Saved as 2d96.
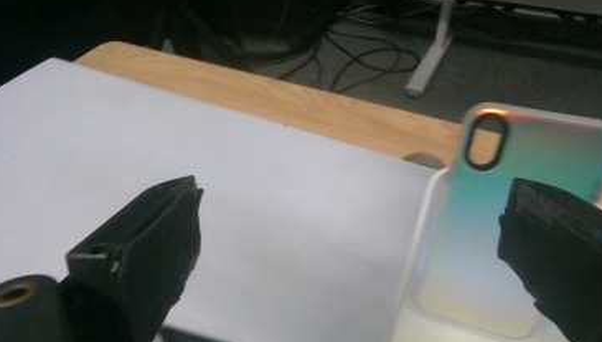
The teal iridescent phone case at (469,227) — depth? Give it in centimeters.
20.4 cm.
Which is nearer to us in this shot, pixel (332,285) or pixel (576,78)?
Pixel (332,285).
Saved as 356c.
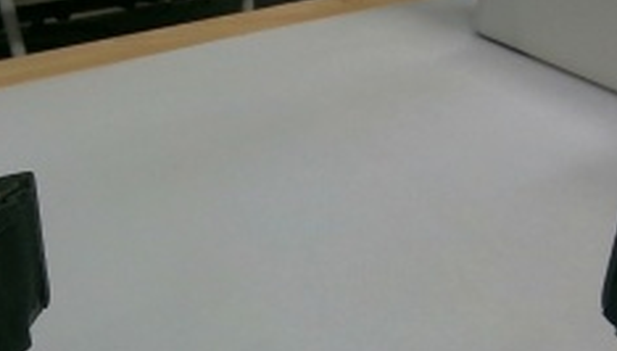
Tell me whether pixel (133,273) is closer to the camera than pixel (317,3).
Yes.
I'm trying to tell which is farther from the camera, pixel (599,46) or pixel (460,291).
Pixel (599,46).
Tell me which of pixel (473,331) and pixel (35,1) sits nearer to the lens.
Pixel (473,331).
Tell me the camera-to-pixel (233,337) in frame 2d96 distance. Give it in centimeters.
25.0 cm.
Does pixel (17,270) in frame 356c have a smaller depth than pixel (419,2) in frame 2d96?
Yes.
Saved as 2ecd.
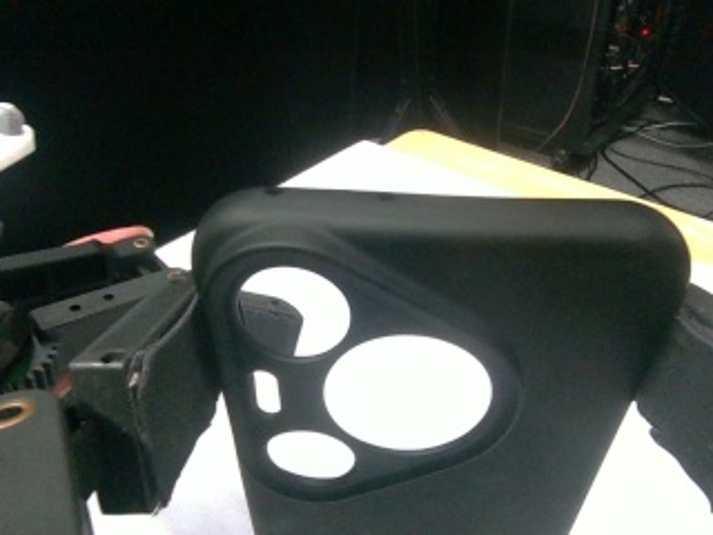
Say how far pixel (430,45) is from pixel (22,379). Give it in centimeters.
149.2 cm.
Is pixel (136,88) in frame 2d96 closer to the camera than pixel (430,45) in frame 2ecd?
Yes.
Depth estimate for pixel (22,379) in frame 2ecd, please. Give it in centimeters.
13.1 cm.
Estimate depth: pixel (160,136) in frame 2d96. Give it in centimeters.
40.2 cm.
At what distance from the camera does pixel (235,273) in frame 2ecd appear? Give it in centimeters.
7.5 cm.
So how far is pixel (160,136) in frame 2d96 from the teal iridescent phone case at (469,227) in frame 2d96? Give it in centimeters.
32.9 cm.
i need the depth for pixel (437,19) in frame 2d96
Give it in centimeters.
179.1 cm.
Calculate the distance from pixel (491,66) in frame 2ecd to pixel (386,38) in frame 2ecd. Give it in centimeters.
32.6 cm.
